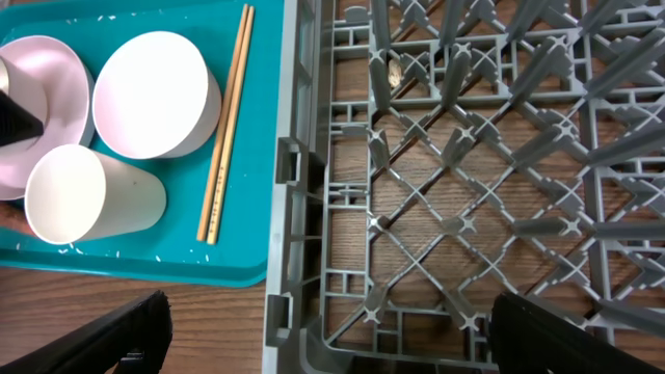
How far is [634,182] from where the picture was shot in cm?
24.0

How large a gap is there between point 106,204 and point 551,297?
0.344 m

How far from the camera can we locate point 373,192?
11.51 inches

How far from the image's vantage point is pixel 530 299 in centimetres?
24.7

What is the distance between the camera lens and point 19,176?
1.222 ft

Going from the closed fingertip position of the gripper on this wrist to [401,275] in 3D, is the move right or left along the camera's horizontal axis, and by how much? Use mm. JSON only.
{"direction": "right", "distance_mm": 59}

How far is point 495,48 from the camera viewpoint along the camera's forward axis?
27.4cm

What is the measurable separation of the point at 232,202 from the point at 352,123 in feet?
0.448

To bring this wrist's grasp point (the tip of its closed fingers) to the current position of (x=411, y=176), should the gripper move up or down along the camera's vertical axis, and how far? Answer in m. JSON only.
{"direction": "up", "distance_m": 0.043}

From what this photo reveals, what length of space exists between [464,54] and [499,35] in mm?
104

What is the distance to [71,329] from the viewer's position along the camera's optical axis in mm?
342

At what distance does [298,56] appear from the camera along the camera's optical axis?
0.228 meters

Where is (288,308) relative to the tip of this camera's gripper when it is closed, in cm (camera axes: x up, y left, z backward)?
(-4.3, 2.6, -11.8)

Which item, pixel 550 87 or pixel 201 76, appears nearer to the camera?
pixel 550 87

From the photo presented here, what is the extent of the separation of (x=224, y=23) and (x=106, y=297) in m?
0.307

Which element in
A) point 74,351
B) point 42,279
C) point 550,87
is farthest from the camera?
point 42,279

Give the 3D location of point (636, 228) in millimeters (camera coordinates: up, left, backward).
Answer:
(-27, -195, -212)

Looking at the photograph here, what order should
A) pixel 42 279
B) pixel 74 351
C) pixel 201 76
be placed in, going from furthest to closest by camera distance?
pixel 42 279 > pixel 201 76 > pixel 74 351

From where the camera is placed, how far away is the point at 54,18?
0.405m

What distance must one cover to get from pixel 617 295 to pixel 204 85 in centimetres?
35.6

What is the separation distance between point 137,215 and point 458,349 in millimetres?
290

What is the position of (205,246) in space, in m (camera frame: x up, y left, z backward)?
(-0.058, 0.118, -0.320)

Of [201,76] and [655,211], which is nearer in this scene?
[655,211]

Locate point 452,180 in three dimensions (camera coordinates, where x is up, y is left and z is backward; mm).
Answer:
(4, -103, -281)

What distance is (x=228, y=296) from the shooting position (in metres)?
0.311

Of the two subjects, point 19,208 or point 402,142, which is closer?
point 402,142

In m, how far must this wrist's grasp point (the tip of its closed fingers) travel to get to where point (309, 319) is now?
0.176
